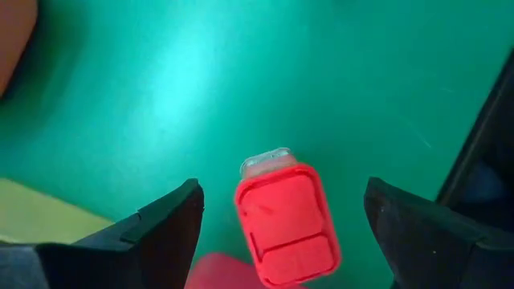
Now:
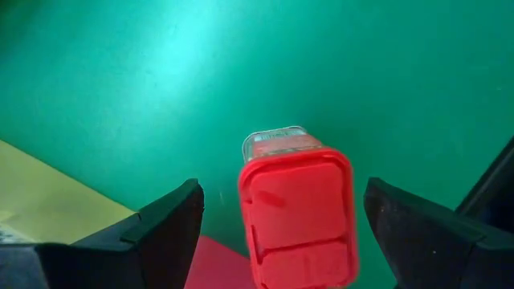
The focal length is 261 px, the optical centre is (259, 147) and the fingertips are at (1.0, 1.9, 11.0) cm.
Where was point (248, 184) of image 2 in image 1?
[242, 200]
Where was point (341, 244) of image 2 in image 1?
[323, 237]
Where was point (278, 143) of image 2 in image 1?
[264, 164]
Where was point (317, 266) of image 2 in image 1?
[306, 258]
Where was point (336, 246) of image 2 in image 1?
[319, 239]
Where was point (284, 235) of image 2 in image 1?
[277, 236]
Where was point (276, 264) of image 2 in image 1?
[274, 260]
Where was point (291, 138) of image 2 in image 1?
[274, 159]
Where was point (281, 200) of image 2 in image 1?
[270, 209]
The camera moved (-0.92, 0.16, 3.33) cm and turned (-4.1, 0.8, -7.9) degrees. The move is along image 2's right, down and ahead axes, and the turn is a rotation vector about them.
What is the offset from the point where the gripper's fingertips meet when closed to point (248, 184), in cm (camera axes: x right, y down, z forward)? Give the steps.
In image 1: (242, 200)
Lens distortion: small
Corrected for the turn = (242, 200) rotated by (4.1, -0.8, 7.9) degrees = (233, 178)
Parallax in x = 233 - 248 = -15 px
Pixels from centre = 233 - 259 = -26 px
Depth = (focal length · move right - pixels from centre · move ahead) / parallax = (261 · (-0.92) - (-26) · 3.33) / (-15) = (-240.12 - (-86.58)) / (-15) = -153.54 / (-15) = 10.2 cm
Right of the camera = (x - centre x) · depth / focal length = (248 - 259) · 10.2 / 261 = -0.4 cm
Down from the camera = (y - centre y) · depth / focal length = (184 - 147) · 10.2 / 261 = 1.4 cm
From the fingertips = (right, down, depth) - fingertips = (-0.4, 1.4, 10.2) - (1.0, 1.9, 11.0) = (-1.4, -0.5, -0.8) cm
Would the fingertips close on that exact spot? yes
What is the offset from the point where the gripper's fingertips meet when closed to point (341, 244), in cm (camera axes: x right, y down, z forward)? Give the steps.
In image 1: (323, 237)
Lens distortion: small
Corrected for the turn = (323, 237) rotated by (4.1, -0.8, 7.9) degrees = (306, 224)
Parallax in x = 306 - 341 = -35 px
Pixels from centre = 306 - 259 = 47 px
Depth = (focal length · move right - pixels from centre · move ahead) / parallax = (261 · (-0.92) - 47 · 3.33) / (-35) = (-240.12 - 156.51) / (-35) = -396.63 / (-35) = 11.3 cm
Right of the camera = (x - centre x) · depth / focal length = (341 - 259) · 11.3 / 261 = 3.6 cm
Down from the camera = (y - centre y) · depth / focal length = (244 - 147) · 11.3 / 261 = 4.2 cm
From the fingertips = (right, down, depth) - fingertips = (3.6, 4.2, 11.3) - (1.0, 1.9, 11.0) = (2.6, 2.3, 0.3) cm
Would the fingertips close on that exact spot? no
